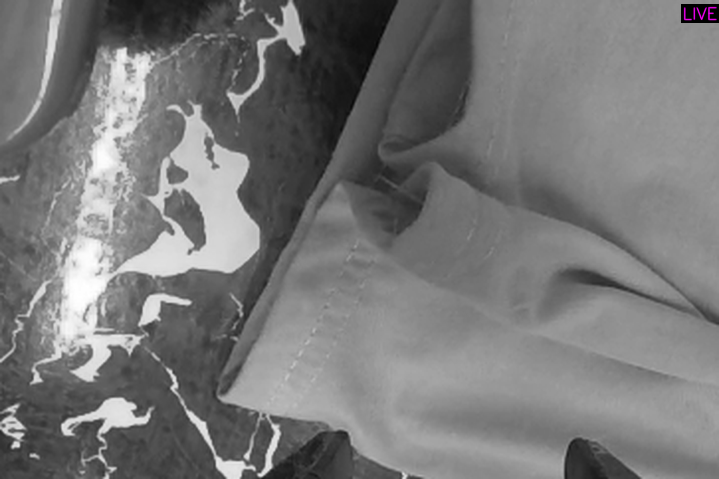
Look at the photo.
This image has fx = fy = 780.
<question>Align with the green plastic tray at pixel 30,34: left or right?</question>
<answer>left</answer>
